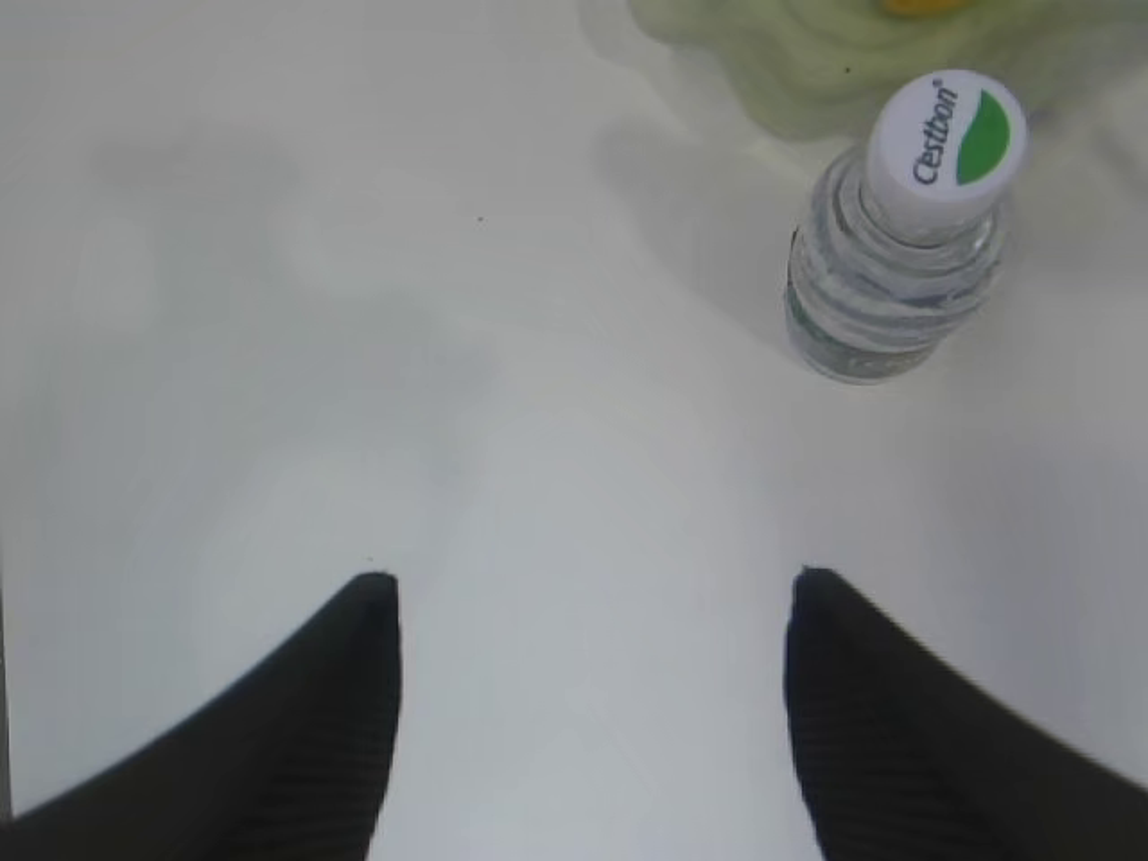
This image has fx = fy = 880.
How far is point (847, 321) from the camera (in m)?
0.264
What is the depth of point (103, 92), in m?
0.459
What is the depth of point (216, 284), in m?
0.431
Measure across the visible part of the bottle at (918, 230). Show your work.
True size ~ 5.4 cm
Opposite edges: (815, 187), (1000, 265)
Size in the image = sqrt((1000 - 815)**2 + (265 - 187)**2) = 201 px
